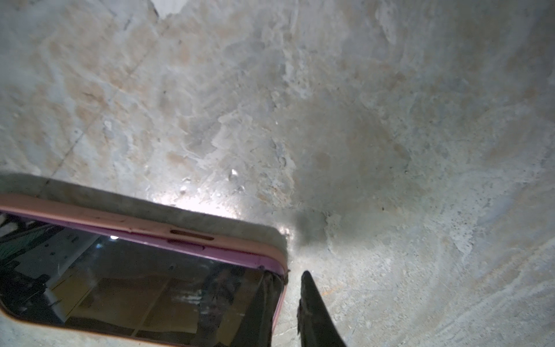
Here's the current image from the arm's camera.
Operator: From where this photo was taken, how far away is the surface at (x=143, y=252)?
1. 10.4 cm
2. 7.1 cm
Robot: 1.
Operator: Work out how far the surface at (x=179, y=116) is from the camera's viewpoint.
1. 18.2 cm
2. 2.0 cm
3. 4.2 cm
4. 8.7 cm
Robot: 4.
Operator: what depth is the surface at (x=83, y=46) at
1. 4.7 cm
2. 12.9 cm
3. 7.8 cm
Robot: 3.
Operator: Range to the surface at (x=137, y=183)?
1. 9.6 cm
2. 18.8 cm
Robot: 1.
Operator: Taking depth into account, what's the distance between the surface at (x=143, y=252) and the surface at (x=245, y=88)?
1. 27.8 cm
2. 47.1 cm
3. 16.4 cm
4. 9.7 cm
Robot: 4.
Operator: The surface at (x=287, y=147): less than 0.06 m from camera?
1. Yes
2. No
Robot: 2.
